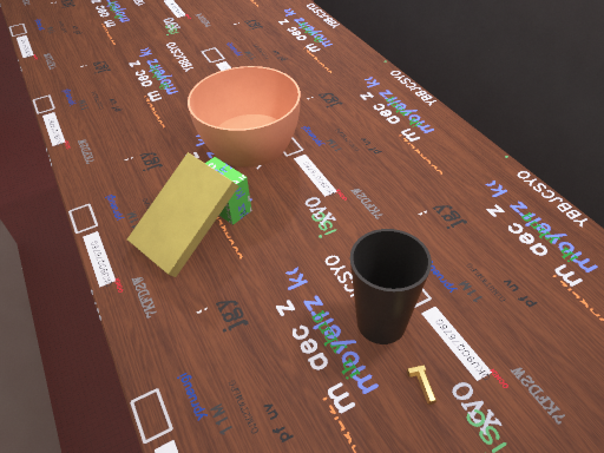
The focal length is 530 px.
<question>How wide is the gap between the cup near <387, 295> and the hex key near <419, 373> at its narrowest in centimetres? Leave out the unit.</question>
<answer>3.2</answer>
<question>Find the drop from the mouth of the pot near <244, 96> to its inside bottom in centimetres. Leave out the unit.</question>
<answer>7.0</answer>
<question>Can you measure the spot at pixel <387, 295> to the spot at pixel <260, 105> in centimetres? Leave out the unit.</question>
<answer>44.0</answer>
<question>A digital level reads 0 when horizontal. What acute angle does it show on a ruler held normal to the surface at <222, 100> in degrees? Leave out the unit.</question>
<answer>15</answer>
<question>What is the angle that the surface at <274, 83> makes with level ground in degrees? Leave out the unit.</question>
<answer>83</answer>
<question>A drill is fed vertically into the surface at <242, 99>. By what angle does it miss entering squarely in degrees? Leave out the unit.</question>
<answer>72</answer>
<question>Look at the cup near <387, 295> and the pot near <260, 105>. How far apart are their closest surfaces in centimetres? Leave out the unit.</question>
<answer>24.0</answer>
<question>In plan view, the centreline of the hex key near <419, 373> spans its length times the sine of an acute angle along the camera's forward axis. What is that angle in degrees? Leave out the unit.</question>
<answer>79</answer>
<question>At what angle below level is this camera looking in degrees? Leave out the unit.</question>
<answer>47</answer>
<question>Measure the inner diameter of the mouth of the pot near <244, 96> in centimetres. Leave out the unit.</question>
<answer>14.7</answer>
